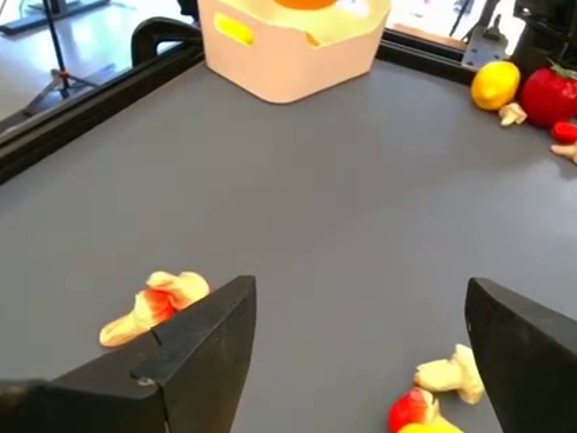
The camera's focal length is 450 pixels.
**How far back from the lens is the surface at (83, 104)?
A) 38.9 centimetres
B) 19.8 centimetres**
A

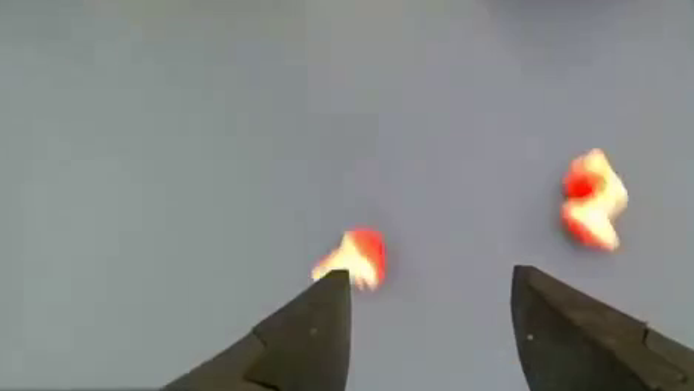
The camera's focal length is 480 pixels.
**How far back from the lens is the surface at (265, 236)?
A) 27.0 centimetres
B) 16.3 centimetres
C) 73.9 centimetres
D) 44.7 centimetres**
A

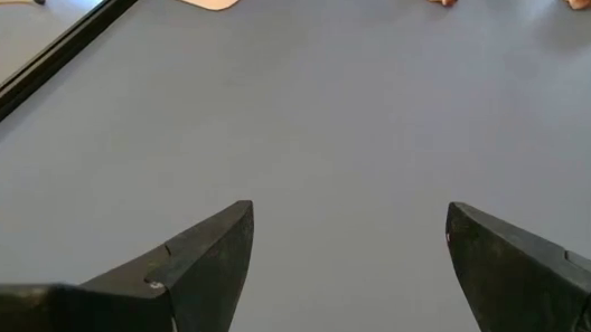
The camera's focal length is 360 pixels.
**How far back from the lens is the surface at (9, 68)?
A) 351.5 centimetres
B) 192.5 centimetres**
B

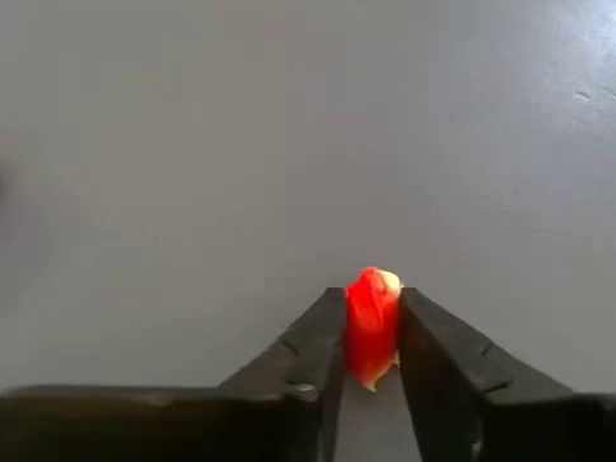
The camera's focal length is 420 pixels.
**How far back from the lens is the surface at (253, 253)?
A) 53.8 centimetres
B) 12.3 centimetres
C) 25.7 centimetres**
B

